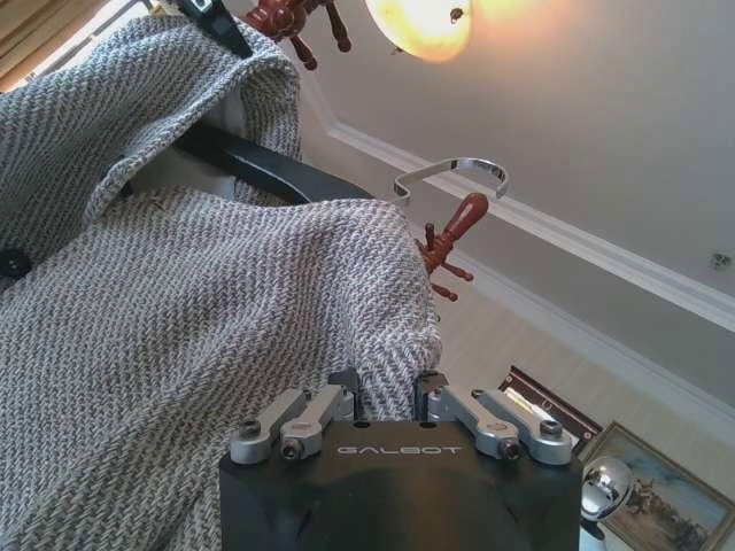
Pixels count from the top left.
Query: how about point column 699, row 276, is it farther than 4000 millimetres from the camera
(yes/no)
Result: no
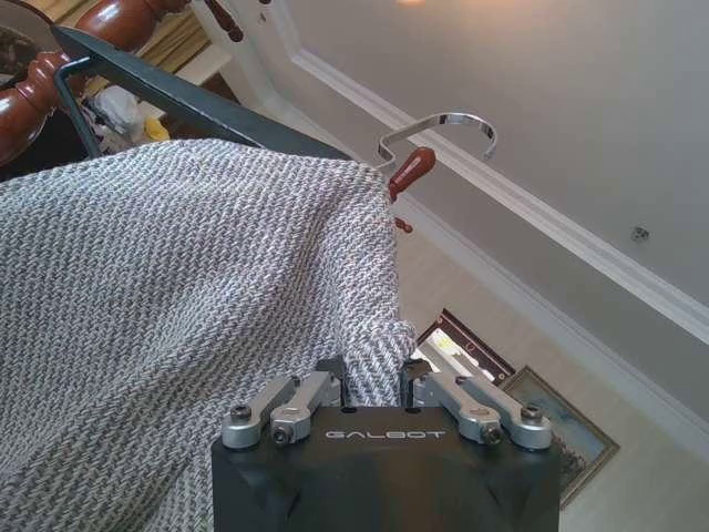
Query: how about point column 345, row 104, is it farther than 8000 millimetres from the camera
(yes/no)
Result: no
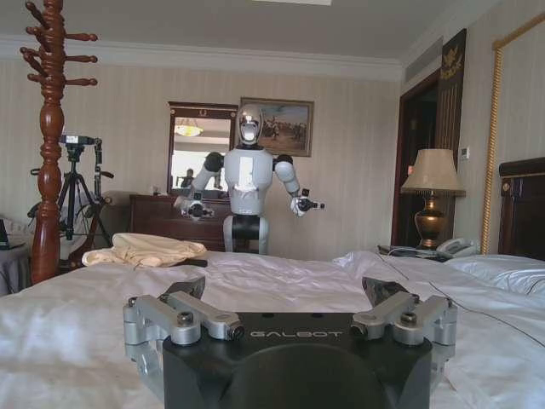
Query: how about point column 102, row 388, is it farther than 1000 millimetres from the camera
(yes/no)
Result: no
